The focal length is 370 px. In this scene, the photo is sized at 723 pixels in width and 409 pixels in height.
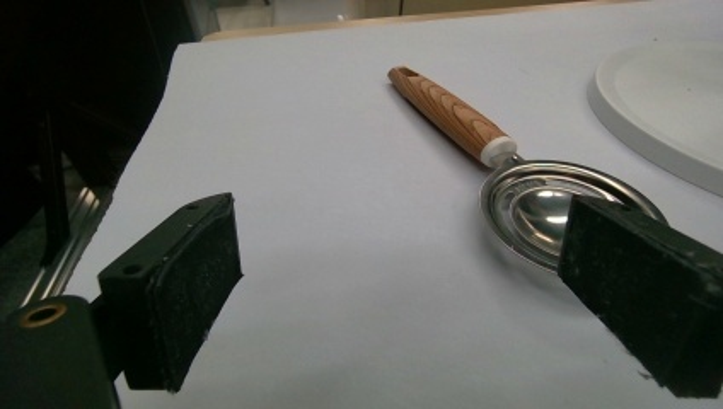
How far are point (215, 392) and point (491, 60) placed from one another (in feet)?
0.993

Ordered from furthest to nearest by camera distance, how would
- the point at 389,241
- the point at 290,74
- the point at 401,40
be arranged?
the point at 401,40, the point at 290,74, the point at 389,241

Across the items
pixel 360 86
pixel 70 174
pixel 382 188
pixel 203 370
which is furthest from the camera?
pixel 70 174

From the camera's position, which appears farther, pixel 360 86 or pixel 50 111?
pixel 50 111

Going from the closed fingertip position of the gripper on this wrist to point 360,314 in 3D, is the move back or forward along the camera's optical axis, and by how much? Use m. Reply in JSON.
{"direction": "forward", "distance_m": 0.028}

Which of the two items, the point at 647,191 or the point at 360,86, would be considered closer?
the point at 647,191

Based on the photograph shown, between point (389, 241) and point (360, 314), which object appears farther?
point (389, 241)

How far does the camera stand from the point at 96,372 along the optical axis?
0.048 m

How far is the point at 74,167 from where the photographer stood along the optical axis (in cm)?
123.6

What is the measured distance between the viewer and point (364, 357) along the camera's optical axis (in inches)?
5.04

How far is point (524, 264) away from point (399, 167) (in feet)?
0.268

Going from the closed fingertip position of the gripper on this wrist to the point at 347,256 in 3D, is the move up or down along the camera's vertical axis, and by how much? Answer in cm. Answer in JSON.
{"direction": "down", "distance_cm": 2.0}

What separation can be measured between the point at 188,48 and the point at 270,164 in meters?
0.214

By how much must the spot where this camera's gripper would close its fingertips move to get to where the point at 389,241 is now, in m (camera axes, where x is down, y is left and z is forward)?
(0.014, -0.003, 0.054)

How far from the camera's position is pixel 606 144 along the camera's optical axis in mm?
214

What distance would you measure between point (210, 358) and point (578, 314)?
0.442 feet

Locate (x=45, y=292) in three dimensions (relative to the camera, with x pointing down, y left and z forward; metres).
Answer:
(0.221, 0.800, 0.929)

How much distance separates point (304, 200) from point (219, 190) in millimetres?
47

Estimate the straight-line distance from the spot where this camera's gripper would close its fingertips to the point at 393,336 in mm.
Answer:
50

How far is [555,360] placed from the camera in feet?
0.409

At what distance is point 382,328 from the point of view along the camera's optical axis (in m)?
0.136

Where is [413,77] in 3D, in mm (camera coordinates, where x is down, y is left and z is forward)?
(-86, -35, 250)

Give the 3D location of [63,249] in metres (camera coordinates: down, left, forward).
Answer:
(0.126, 0.840, 1.037)

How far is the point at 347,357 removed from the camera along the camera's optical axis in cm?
12.8

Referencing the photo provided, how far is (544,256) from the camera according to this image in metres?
0.137

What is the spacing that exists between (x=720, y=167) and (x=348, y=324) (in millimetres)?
191

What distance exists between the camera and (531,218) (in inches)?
6.14
